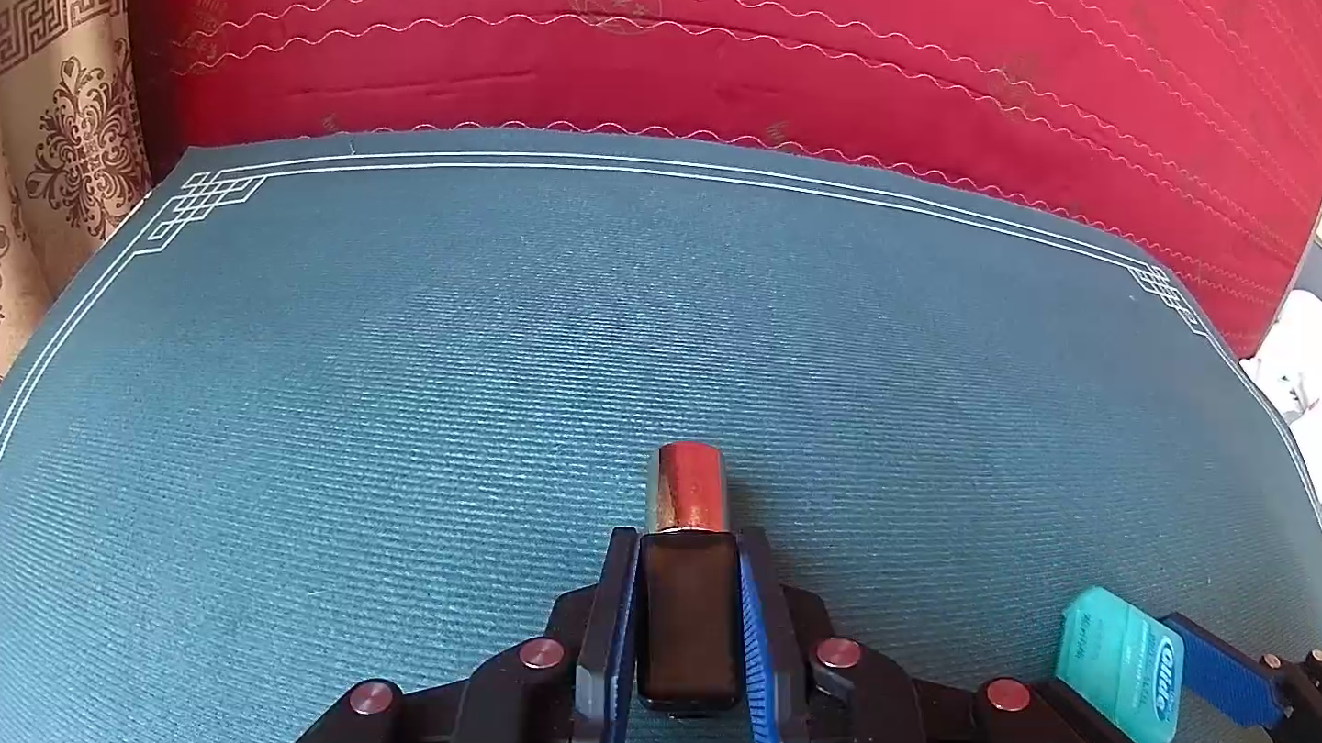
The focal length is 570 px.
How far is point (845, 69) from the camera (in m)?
0.330
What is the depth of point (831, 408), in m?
0.175
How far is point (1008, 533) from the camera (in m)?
0.151
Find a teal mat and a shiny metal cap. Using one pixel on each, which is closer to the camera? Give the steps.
Teal mat: at (417, 385), depth ≈ 15.6 cm
Shiny metal cap: at (688, 491), depth ≈ 11.6 cm
Depths: 11.6 < 15.6
Closer: shiny metal cap
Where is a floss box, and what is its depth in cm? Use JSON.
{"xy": [1116, 667], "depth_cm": 10.2}
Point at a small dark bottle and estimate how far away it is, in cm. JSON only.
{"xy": [689, 615], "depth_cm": 9.7}
